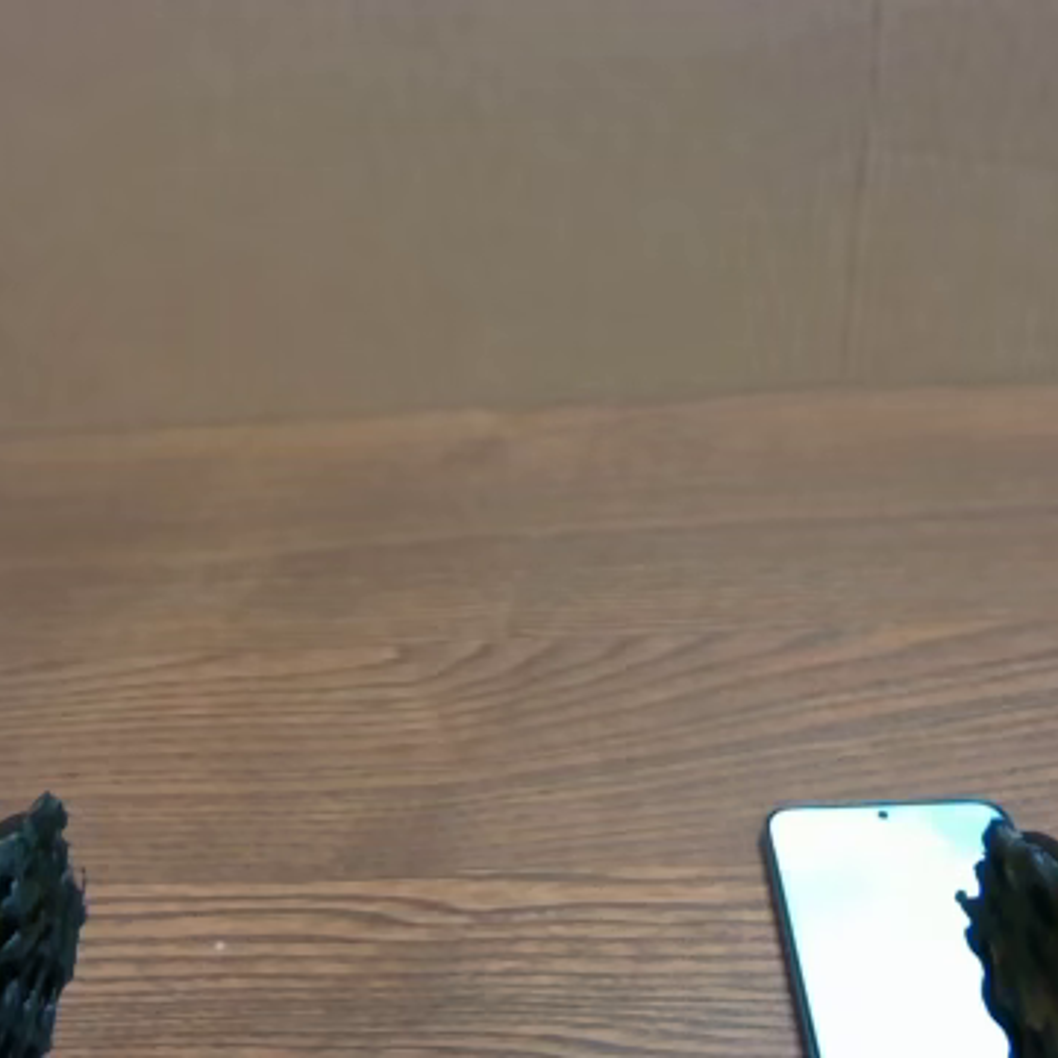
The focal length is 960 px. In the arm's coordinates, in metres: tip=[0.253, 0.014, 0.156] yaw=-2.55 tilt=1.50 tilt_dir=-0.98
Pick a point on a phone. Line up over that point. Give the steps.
Phone: at (868, 862)
Going straight down, the gripper lands: below the image
Error right in the image ≈ 0.095 m
Error up in the image ≈ 0.139 m
Image right, in the arm's axes = (cos(yaw), sin(yaw)) = (cos(-2.55), sin(-2.55)) = (-0.830, -0.558)
Image up, in the arm's axes = (-sin(yaw), cos(yaw)) = (0.558, -0.830)
Move = error right · image right + error up · image up = 0.095 · (-0.830, -0.558) + 0.139 · (0.558, -0.830) = (-0.001, -0.168) m
Goal = tip + move = (0.253, 0.014) + (-0.001, -0.168) = (0.252, -0.154) m
Distance to move = √((-0.001)² + (-0.168)²) = 0.168 m
Lined up already (within 0.02 m)? 0.168 ≥ 0.02, so no
